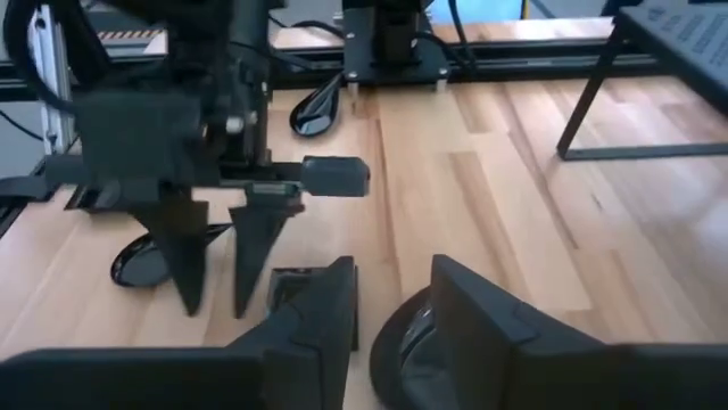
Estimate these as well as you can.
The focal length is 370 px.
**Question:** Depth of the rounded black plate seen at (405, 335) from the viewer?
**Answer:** 9.0 inches.

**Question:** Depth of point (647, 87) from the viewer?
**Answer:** 17.7 inches.

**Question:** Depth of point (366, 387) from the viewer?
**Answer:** 8.9 inches.

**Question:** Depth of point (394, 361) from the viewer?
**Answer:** 8.6 inches.

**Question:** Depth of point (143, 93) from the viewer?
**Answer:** 5.8 inches.

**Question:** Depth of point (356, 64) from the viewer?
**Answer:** 17.5 inches.

